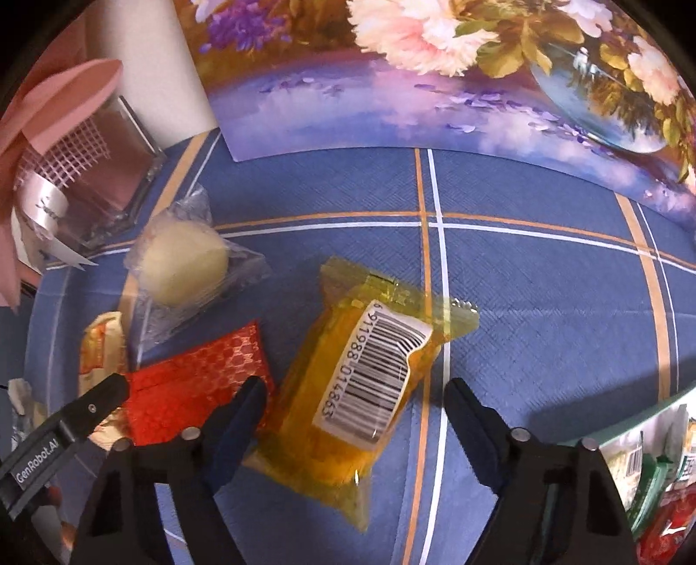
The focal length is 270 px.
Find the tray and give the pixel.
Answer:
[627, 428]

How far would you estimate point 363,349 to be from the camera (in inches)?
3.35

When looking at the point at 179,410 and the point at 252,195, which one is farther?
the point at 252,195

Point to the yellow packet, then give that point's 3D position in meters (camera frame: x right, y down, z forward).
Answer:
(348,391), at (-0.001, 0.027, 0.082)

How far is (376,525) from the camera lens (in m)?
0.101

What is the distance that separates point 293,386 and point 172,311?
94 millimetres

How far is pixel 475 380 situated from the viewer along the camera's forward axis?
119 mm

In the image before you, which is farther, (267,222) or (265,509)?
(267,222)

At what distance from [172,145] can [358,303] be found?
12.85 inches

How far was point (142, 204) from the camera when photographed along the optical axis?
0.200 meters

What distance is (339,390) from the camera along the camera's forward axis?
8.2cm

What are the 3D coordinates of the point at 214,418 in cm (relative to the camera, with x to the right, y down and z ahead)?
(-4.7, 3.8, 7.6)

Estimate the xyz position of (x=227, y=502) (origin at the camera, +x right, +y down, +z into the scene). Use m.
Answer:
(-0.072, 0.114, 0.111)

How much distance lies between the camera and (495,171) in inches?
6.15

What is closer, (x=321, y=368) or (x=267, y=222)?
(x=321, y=368)

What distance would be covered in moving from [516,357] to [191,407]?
178 mm

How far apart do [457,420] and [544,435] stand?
0.067 m

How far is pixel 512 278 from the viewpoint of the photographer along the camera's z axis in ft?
0.433

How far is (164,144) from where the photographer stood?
0.225m
